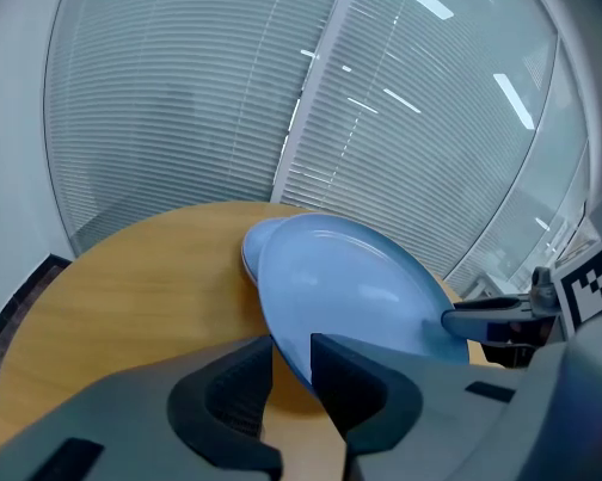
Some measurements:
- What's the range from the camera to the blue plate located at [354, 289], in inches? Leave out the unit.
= 7
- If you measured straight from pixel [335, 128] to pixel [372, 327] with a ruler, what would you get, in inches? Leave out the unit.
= 23
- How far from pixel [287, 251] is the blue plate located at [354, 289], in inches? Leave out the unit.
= 3
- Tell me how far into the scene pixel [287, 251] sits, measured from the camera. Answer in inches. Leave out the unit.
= 6
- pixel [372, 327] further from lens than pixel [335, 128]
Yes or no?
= No.
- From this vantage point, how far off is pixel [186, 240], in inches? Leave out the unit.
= 12
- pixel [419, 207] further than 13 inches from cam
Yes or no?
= Yes.
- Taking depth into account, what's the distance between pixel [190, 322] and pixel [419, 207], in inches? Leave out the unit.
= 35
